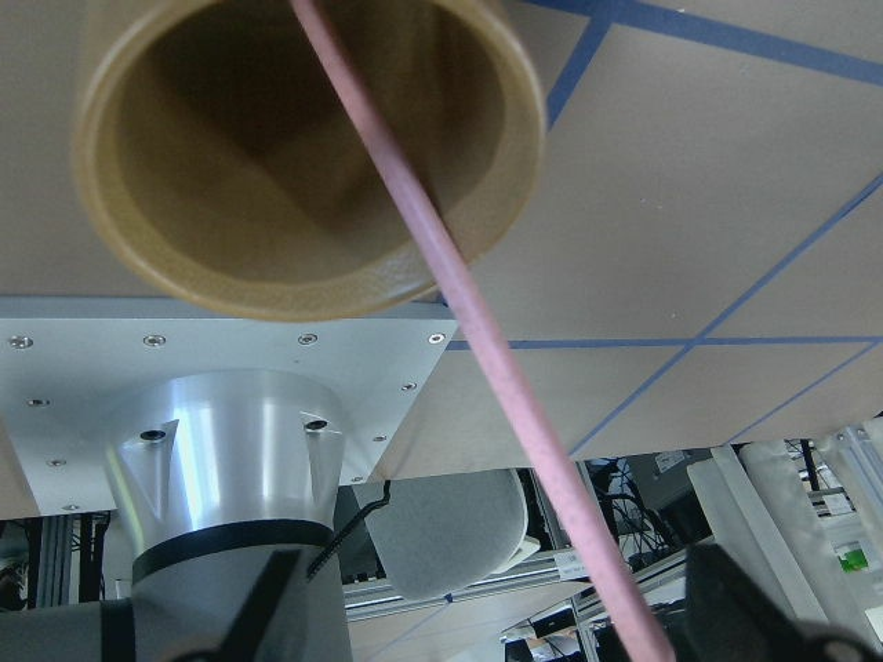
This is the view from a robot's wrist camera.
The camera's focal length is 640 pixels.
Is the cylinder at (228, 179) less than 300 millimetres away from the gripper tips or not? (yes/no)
Yes.
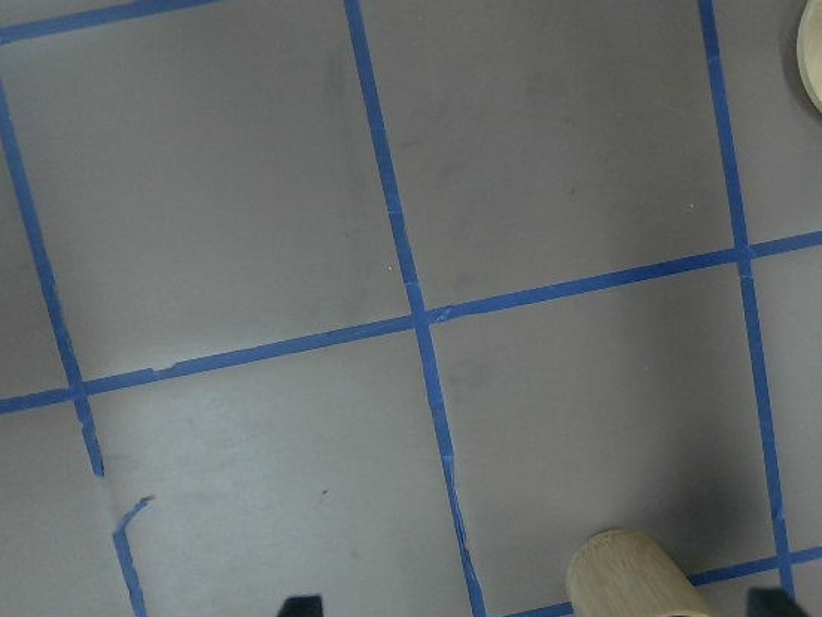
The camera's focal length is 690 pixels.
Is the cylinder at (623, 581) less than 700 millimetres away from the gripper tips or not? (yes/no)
Yes.
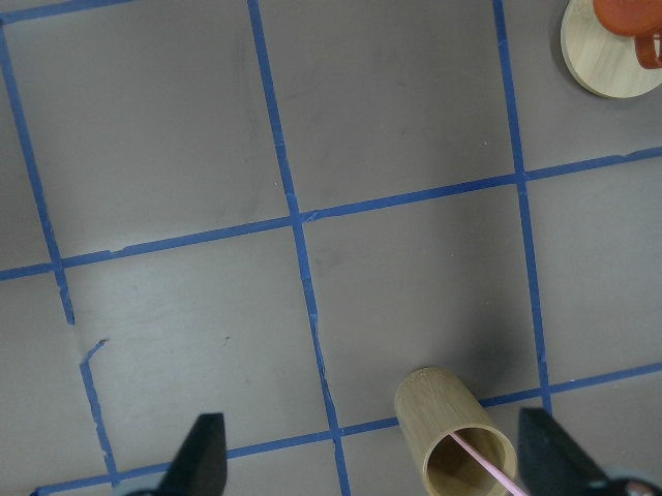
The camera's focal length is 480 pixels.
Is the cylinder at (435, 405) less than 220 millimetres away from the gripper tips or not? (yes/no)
No.
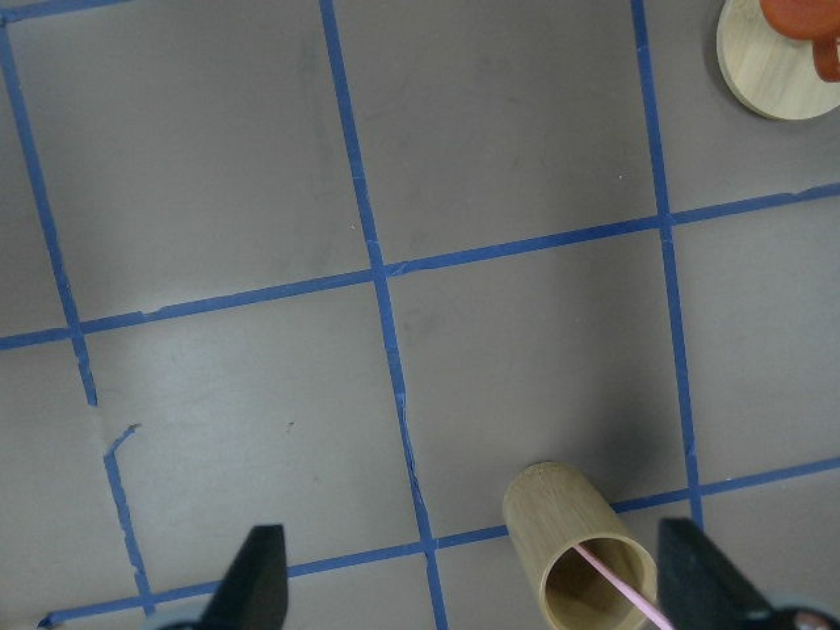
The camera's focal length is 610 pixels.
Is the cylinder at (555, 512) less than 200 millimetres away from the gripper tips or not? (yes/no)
No.
